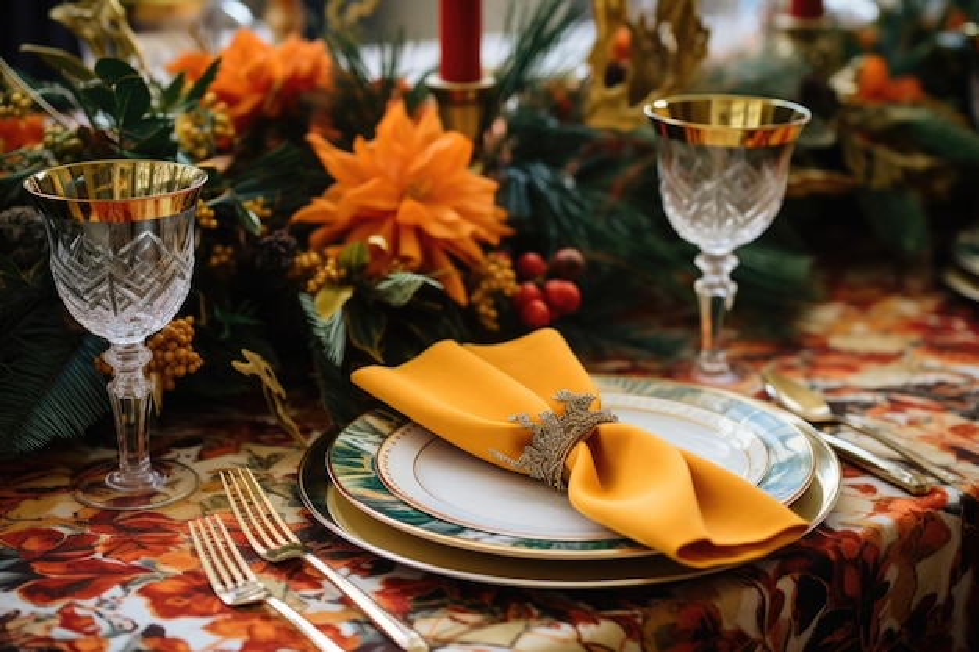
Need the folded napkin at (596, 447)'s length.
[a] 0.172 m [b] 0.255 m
b
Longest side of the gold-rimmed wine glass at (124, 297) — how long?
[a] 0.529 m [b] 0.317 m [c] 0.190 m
c
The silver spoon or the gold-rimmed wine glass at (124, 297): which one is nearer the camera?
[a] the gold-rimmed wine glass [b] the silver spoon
a
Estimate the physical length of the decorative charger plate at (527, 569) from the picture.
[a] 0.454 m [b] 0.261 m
b
